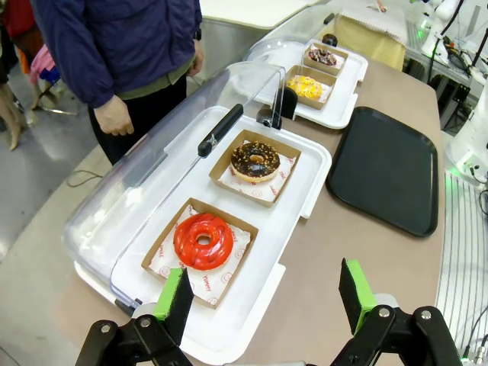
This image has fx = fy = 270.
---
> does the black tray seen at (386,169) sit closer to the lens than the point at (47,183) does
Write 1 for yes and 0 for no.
1
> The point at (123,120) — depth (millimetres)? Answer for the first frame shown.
568 millimeters
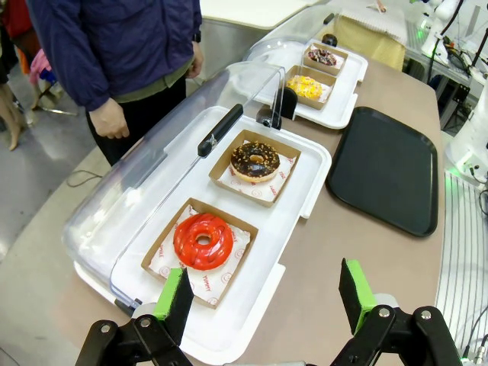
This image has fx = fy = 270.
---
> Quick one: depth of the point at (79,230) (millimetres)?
302 millimeters
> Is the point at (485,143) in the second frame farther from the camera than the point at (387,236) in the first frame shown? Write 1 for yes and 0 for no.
1
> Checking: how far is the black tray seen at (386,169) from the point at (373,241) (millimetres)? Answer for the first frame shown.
199 millimeters
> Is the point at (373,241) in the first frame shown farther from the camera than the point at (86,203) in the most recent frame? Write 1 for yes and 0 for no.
1
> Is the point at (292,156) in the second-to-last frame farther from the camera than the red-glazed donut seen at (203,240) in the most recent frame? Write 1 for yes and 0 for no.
1
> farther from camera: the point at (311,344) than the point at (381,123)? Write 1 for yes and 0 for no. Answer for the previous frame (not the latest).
0
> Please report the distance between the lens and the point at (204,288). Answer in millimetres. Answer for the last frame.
404 millimeters
